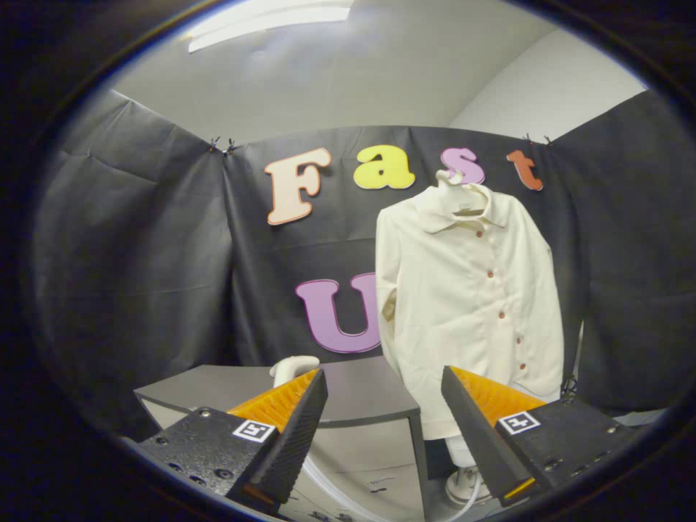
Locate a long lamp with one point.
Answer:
(271, 22)

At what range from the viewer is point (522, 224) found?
477 millimetres

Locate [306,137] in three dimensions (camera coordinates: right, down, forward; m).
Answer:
(-0.204, -0.620, 0.906)

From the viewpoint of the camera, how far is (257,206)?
845 mm

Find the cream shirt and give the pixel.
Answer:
(470, 304)

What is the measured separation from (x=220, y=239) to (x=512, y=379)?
1.019 meters

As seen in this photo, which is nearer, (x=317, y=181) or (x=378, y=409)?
(x=378, y=409)

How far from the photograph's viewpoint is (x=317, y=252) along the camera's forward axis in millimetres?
814

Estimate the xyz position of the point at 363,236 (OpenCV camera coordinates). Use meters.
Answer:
(0.053, -0.097, 0.822)

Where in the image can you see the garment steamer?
[295, 369]

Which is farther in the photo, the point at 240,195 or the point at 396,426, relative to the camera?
the point at 240,195

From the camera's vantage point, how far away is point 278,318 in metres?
0.779

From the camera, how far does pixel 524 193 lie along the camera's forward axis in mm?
900

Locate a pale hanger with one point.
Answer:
[457, 189]

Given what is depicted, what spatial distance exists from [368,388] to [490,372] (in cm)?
28.6

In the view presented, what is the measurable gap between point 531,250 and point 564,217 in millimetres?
745

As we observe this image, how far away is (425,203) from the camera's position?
1.677 ft

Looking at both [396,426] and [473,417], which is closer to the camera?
[473,417]

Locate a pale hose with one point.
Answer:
(330, 489)

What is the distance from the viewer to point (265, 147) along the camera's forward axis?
897mm

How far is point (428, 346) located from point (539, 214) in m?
1.031

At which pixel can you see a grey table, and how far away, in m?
(365, 396), 0.326 m

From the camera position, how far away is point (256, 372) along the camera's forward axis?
19.01 inches
